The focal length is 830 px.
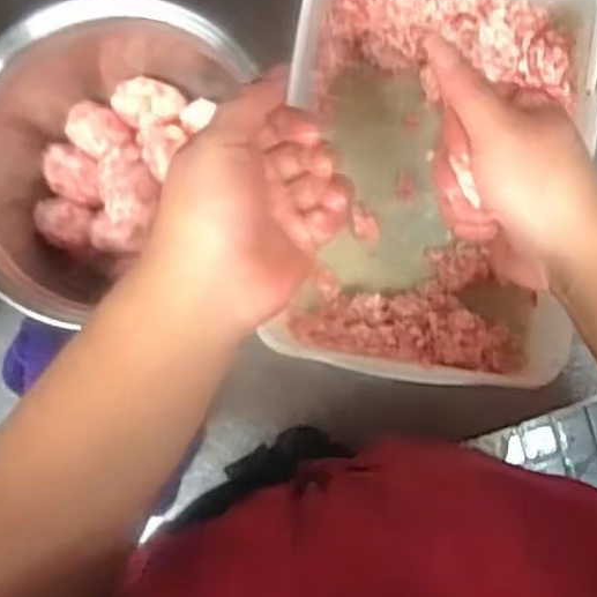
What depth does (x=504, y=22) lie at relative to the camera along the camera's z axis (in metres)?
0.57

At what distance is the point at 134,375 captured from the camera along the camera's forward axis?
14.50 inches

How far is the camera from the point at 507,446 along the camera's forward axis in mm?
1344

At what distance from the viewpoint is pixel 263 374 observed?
0.62 m

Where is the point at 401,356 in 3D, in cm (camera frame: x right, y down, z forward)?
(7.3, 4.0, 57.5)

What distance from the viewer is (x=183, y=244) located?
382 millimetres

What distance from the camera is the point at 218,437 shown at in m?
0.62

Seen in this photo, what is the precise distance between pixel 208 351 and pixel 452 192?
0.14 m

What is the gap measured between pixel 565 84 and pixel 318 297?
0.23 metres

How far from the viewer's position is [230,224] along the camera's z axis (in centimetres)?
39.0

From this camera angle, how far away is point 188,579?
33.9cm

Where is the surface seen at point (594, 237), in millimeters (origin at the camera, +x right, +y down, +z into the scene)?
(140, -29, 375)

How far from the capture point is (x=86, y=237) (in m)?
0.61

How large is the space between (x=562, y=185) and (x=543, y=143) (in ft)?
0.07

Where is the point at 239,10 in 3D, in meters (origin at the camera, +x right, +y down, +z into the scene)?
(-0.043, -0.223, 0.650)
